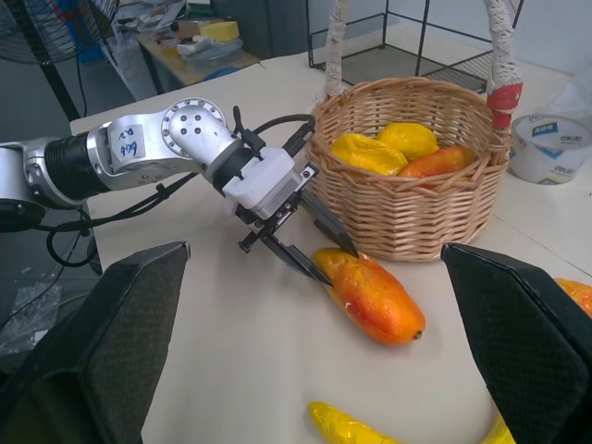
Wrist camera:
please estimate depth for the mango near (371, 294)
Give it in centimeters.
29.0 centimetres

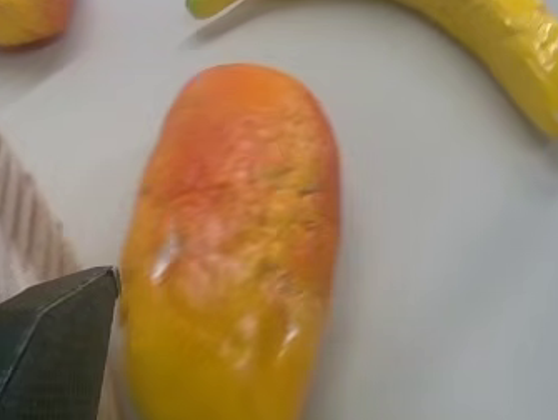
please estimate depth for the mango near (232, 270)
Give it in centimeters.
14.3 centimetres

